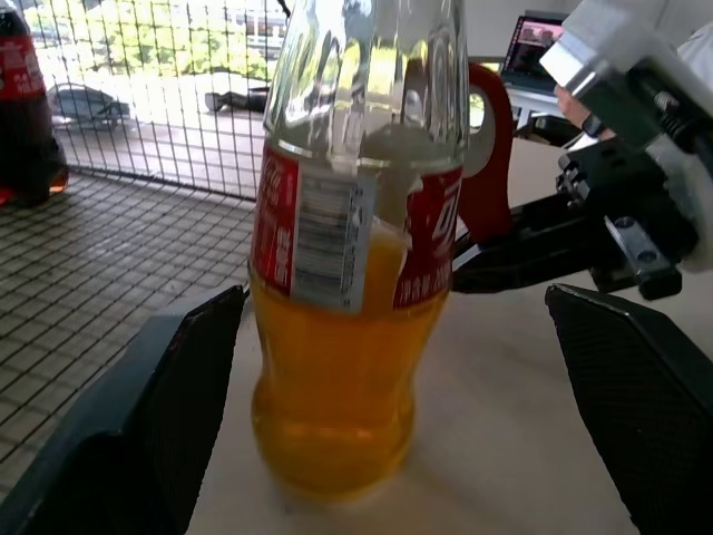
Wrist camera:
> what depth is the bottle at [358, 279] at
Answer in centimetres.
10.1 cm
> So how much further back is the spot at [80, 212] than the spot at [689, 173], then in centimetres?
14.6 cm
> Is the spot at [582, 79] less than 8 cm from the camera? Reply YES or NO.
NO
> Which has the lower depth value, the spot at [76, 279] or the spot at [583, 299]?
the spot at [583, 299]
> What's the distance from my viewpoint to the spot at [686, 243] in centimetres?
15.6 cm
